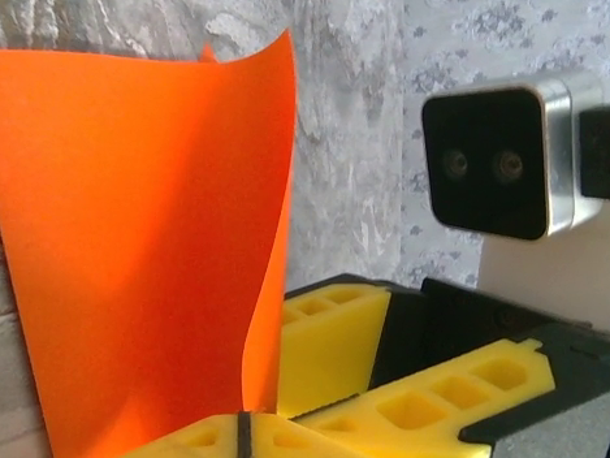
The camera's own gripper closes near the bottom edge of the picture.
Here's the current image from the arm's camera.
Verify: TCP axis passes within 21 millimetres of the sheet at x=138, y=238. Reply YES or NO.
NO

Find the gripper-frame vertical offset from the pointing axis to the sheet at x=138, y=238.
up 31 millimetres

